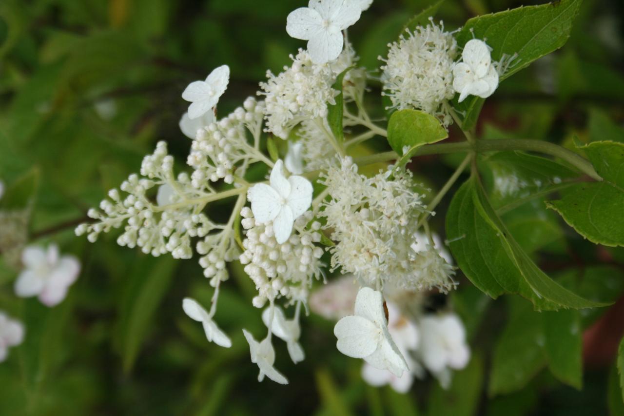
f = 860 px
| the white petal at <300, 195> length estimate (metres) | 0.017 |
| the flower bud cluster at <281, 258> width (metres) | 0.034 |
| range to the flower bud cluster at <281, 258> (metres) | 0.374 |
